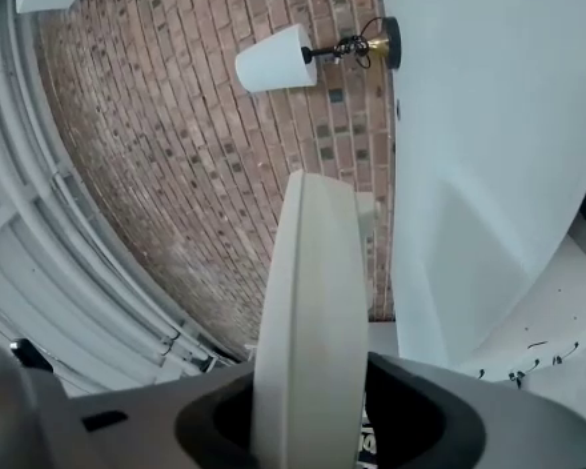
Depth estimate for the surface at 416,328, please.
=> 16.2 inches
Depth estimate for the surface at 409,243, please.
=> 19.2 inches
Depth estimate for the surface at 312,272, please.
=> 3.7 inches
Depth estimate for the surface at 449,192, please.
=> 9.0 inches
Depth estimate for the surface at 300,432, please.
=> 2.2 inches
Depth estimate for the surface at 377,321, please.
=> 46.0 inches
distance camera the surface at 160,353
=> 55.6 inches
